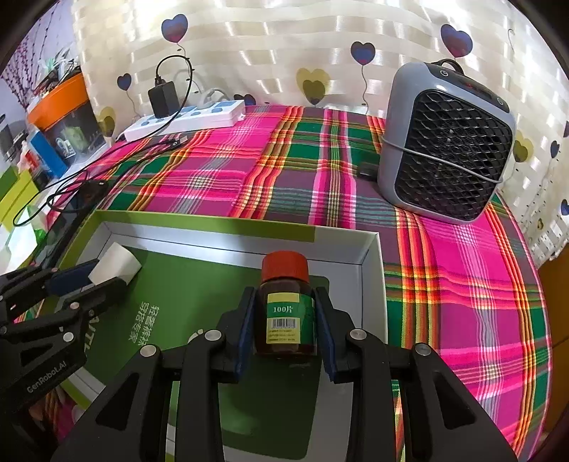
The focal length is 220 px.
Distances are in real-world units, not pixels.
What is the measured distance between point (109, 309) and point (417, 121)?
0.872ft

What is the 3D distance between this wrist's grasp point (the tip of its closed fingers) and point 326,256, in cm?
3.9

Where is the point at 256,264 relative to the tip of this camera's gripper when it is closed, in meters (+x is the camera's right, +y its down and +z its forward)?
(-0.019, -0.019, 0.018)

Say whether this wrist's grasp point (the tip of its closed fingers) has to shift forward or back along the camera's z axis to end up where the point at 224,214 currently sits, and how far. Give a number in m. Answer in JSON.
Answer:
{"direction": "forward", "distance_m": 0.053}

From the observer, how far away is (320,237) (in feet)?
0.421

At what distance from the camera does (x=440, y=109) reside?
0.098 metres

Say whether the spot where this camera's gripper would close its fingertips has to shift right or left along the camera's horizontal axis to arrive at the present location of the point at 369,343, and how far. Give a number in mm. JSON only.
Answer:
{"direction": "right", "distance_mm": 30}

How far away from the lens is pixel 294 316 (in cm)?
9.3

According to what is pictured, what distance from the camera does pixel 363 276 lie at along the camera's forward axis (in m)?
0.133

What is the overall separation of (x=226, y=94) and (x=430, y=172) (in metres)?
0.395

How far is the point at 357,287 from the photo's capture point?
5.26 inches

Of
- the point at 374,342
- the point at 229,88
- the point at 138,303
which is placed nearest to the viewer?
the point at 374,342

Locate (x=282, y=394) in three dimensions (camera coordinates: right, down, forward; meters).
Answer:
(0.000, 0.084, 0.097)

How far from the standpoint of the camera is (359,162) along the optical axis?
0.228m

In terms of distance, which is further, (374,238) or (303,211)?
(303,211)

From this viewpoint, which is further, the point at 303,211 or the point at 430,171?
the point at 303,211

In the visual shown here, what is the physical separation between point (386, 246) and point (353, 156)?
0.131m

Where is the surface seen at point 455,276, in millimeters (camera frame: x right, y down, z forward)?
(137, 30, 132)

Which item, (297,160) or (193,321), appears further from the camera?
(297,160)

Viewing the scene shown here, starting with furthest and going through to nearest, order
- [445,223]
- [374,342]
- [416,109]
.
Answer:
1. [445,223]
2. [416,109]
3. [374,342]

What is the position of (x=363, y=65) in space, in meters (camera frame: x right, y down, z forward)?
(0.134, -0.288, 0.261)

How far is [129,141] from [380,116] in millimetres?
498

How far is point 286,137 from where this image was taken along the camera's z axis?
0.892 feet

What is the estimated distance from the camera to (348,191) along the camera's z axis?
0.189 m

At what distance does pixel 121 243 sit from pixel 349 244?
195 mm

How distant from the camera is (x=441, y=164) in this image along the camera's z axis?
125mm

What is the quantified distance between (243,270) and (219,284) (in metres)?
0.019
